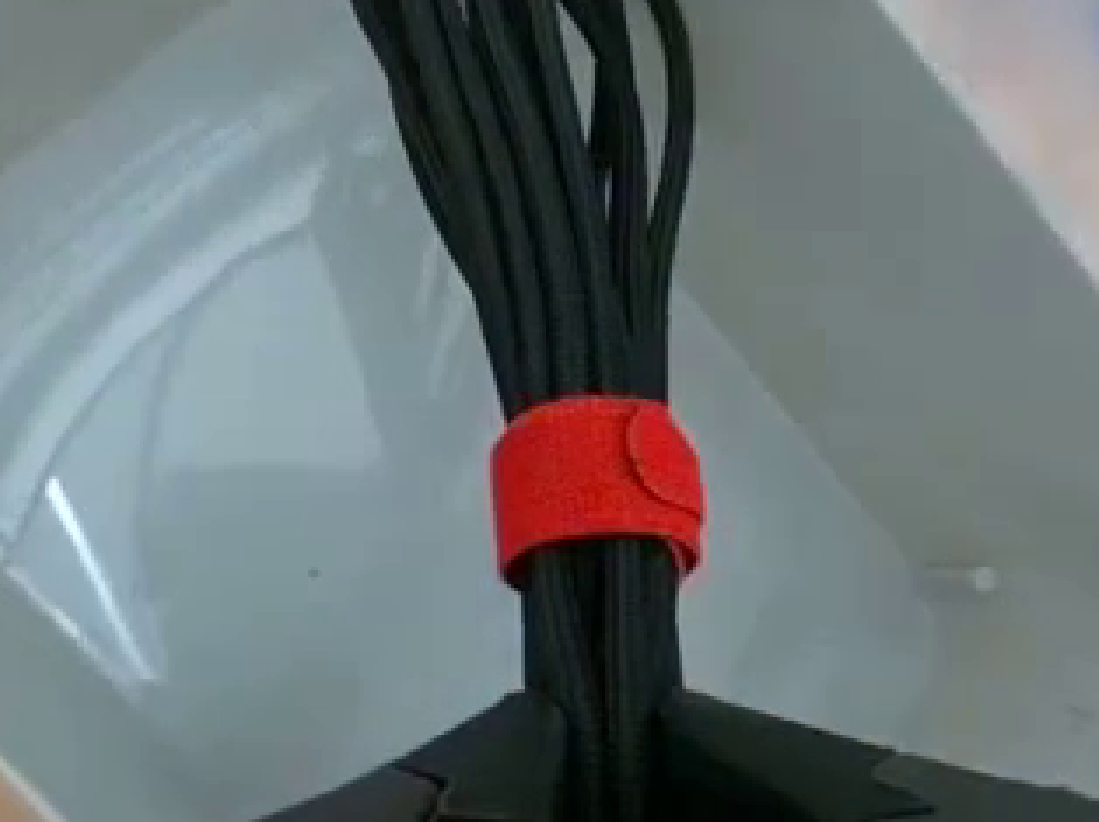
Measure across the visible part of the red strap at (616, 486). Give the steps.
Physical size ≈ 1.9 cm
Edges: (494, 491), (701, 483)
Apparent size = √((701 − 494)² + (491 − 483)²) = 207 px
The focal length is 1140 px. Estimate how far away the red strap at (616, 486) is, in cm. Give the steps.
Distance = focal length × physical size / apparent size = 1140 × 1.9 / 207 = 10.5 cm
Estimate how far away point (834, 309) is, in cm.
18.5
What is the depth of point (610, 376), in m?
0.110
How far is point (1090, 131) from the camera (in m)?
0.228
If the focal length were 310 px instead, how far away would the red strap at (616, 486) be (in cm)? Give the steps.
Distance = focal length × physical size / apparent size = 310 × 1.9 / 207 = 2.8 cm
